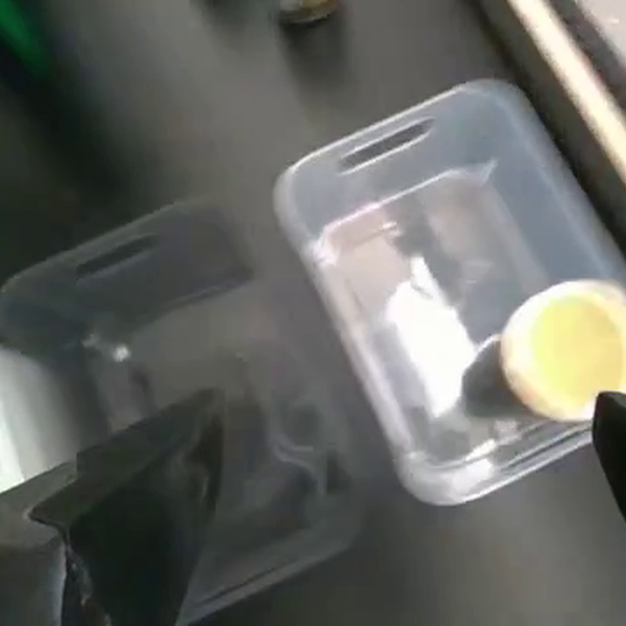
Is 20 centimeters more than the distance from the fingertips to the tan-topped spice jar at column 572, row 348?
Yep

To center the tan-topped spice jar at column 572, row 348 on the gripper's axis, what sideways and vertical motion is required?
Right: 7.3 centimeters and down: 3.6 centimeters

